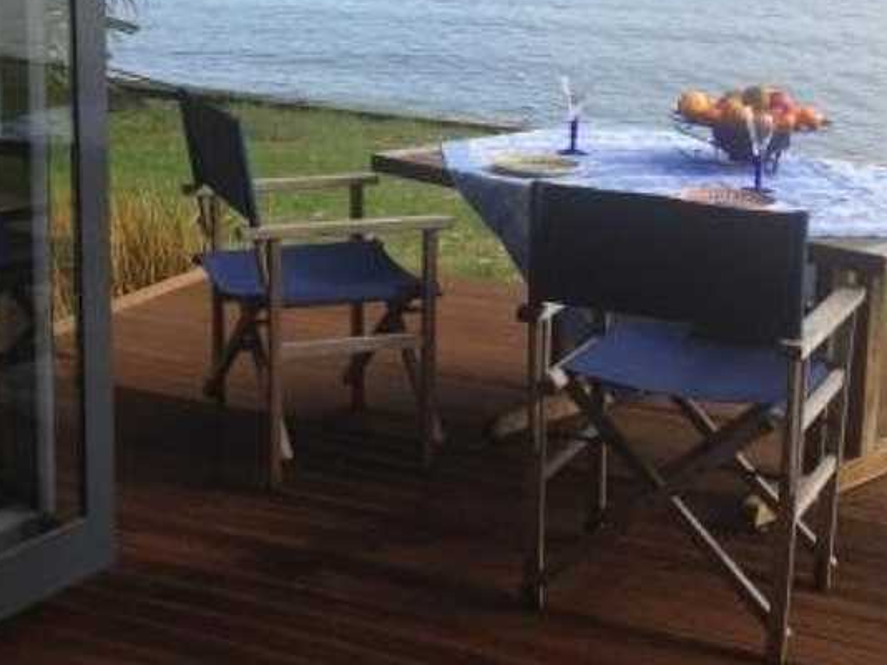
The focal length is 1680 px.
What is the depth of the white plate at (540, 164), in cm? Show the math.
Edge pixels: (489, 166), (579, 165)
Real size ≈ 20.7 cm
Size in pixels = √((579 − 489)² + (166 − 165)²) = 90 px
Distance from the camera = focal length × real size / size in pixels = 1680 × 20.7 / 90 = 386.4 cm
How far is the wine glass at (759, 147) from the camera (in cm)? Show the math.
Edge pixels: (757, 114), (764, 196)
Real size ≈ 18.3 cm
Size in pixels = √((764 − 757)² + (196 − 114)²) = 82 px
Distance from the camera = focal length × real size / size in pixels = 1680 × 18.3 / 82 = 374.9 cm
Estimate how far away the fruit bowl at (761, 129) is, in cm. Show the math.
Edge pixels: (674, 107), (828, 123)
Real size ≈ 35.6 cm
Size in pixels = √((828 − 674)² + (123 − 107)²) = 155 px
Distance from the camera = focal length × real size / size in pixels = 1680 × 35.6 / 155 = 385.9 cm
